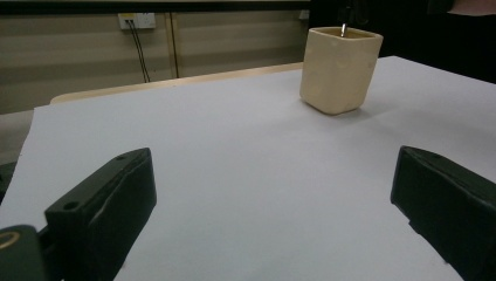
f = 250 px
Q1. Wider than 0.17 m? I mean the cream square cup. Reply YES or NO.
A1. NO

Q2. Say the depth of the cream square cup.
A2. ~0.322 m

